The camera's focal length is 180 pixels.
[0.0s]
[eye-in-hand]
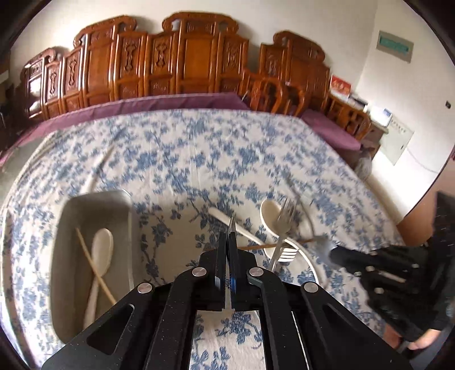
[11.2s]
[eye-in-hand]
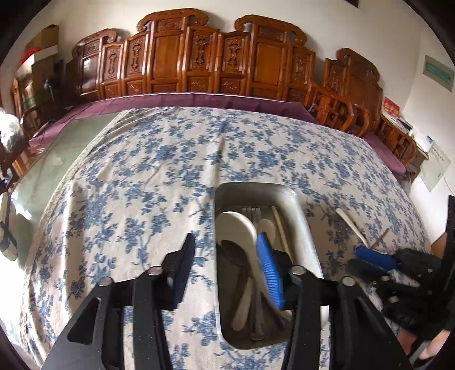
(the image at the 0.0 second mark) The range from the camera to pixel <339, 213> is 32 cm.
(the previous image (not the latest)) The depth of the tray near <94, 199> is 20 cm.
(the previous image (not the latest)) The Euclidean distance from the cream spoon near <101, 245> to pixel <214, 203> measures 19 cm.
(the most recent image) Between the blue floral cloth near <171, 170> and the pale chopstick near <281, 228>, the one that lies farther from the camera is the blue floral cloth.
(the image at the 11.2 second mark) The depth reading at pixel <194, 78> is 100 cm.
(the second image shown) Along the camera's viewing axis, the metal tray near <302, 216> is 22 cm out.
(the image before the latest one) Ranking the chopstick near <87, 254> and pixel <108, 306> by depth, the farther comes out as the chopstick near <87, 254>.
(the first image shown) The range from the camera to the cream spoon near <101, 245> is 19 cm.
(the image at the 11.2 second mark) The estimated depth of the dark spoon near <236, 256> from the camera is 22 cm.
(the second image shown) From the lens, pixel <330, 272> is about 22 cm away.
